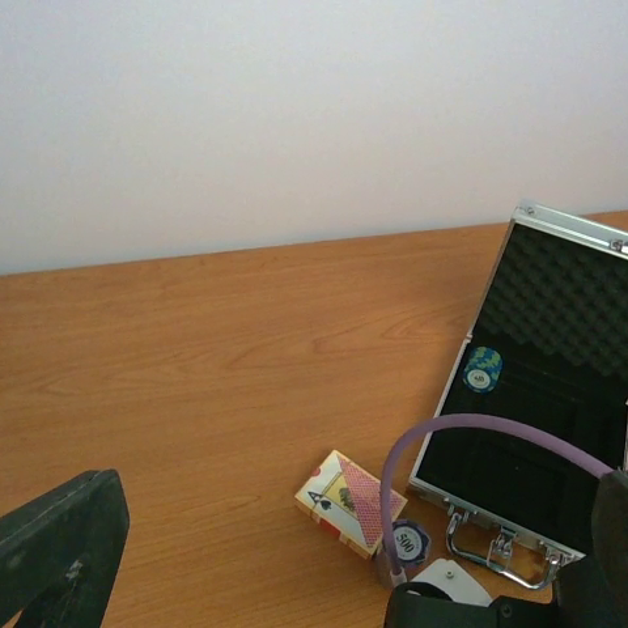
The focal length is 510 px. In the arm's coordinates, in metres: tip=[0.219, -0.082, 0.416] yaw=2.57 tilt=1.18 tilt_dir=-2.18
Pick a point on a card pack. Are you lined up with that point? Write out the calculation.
Card pack: at (348, 504)
Going straight down, the gripper lands: below the picture
Offset right in the picture ≈ 0.028 m
Offset up in the picture ≈ 0.161 m
Picture right, in the arm's axes = (cos(yaw), sin(yaw)) = (cos(2.57), sin(2.57)) = (-0.841, 0.541)
Picture up, in the arm's axes = (-sin(yaw), cos(yaw)) = (-0.541, -0.841)
Move = offset right × picture right + offset up × picture up = 0.028 × (-0.841, 0.541) + 0.161 × (-0.541, -0.841) = (-0.111, -0.120) m
Goal = tip + move = (0.219, -0.082) + (-0.111, -0.120) = (0.108, -0.202) m
Length of the move = √((-0.111)² + (-0.120)²) = 0.163 m
Lined up (within 0.02 m)? 0.163 ≥ 0.02, so no
